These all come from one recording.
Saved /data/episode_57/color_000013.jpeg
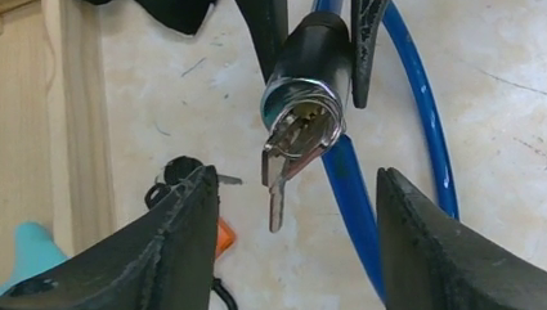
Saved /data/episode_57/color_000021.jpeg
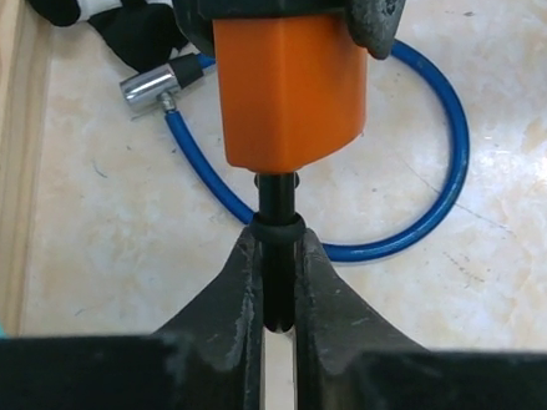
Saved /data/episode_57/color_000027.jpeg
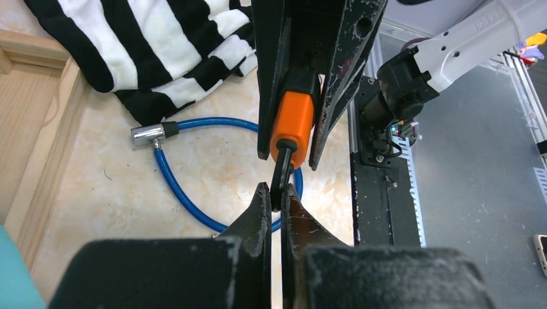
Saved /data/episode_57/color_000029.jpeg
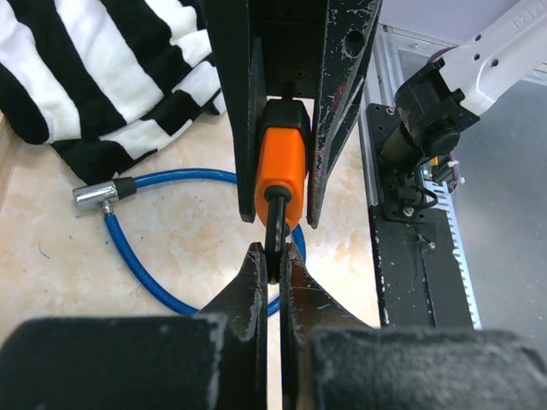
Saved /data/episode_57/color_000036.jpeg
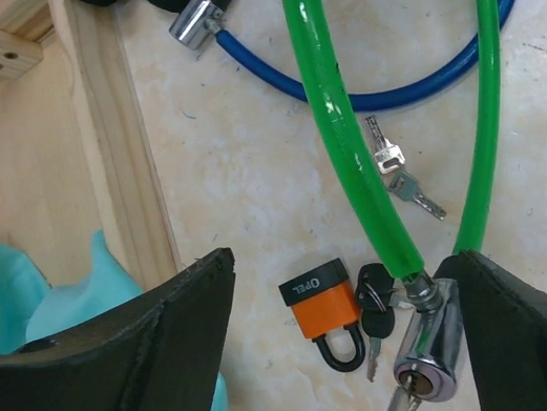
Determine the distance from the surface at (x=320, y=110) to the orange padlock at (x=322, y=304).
18.2 centimeters
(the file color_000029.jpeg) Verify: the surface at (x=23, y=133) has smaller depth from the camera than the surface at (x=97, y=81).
yes
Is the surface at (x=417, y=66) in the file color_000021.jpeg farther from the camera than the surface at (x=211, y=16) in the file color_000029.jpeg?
yes
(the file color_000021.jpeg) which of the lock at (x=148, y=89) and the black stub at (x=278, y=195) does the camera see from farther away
the lock
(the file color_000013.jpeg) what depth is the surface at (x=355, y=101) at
20.3 centimeters
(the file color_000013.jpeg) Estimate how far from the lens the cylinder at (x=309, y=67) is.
16.0 centimeters
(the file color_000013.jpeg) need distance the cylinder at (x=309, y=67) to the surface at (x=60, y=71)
30.7 centimeters
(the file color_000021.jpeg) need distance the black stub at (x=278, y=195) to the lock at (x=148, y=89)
30.7 centimeters
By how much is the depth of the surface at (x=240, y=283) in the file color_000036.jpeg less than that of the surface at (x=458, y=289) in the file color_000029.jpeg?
10.4 centimeters
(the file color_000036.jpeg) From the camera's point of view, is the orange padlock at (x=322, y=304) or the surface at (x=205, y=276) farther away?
the orange padlock at (x=322, y=304)
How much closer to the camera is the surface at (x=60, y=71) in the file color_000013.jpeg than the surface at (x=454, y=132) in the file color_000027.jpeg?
18.8 centimeters
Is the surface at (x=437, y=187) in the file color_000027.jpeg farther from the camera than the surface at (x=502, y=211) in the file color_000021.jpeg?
yes
